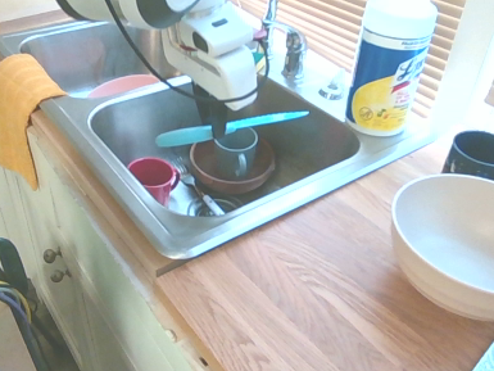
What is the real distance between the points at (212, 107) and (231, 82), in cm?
10.4
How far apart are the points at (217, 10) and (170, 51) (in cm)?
14.8
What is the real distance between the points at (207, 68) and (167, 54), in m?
0.121
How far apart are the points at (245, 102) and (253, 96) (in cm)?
1.3
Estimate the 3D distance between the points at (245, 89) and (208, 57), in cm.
6.2
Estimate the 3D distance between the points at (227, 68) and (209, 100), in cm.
11.1
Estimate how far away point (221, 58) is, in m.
0.623
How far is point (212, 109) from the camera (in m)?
0.733
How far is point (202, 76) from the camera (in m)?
0.697
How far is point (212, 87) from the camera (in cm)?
68.3
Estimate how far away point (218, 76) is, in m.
0.656
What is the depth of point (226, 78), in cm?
62.6
